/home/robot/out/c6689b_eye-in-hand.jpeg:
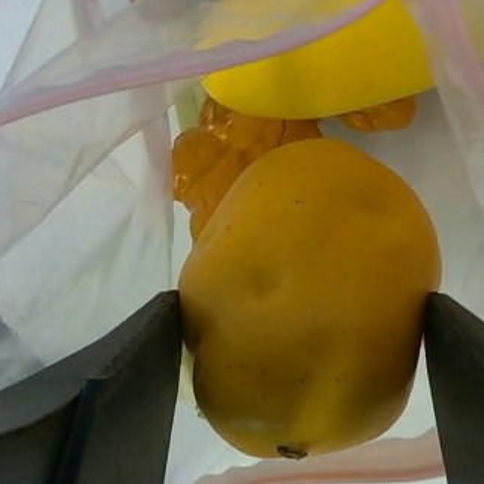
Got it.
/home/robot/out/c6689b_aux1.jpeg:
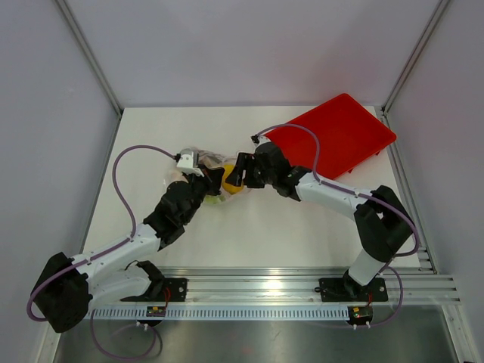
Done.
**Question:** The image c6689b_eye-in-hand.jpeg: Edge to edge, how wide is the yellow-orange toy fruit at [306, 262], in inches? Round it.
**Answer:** 2

